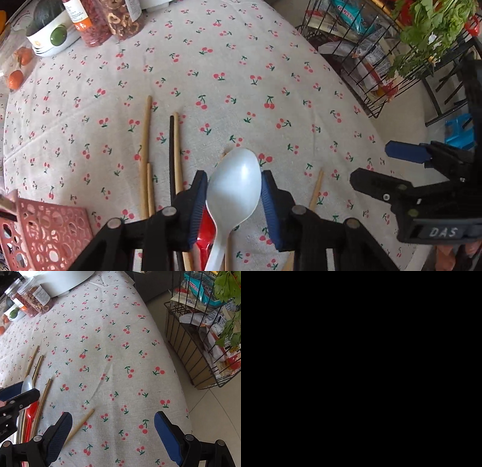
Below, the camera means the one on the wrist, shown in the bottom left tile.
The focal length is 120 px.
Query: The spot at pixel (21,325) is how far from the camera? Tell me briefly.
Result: Roughly 299 mm.
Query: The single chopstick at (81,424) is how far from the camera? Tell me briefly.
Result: Roughly 157 mm.
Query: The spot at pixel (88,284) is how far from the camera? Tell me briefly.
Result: Roughly 293 mm.
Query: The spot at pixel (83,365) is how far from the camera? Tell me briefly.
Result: Roughly 194 mm.
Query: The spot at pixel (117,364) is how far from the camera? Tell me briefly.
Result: Roughly 182 mm.
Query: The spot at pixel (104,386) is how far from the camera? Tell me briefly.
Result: Roughly 173 mm.
